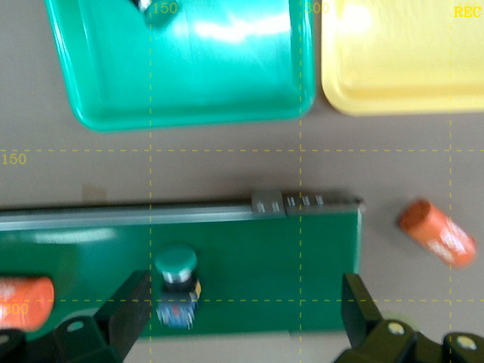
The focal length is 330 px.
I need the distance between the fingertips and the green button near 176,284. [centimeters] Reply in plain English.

The fingertips are 19.7 centimeters from the green button near 176,284.

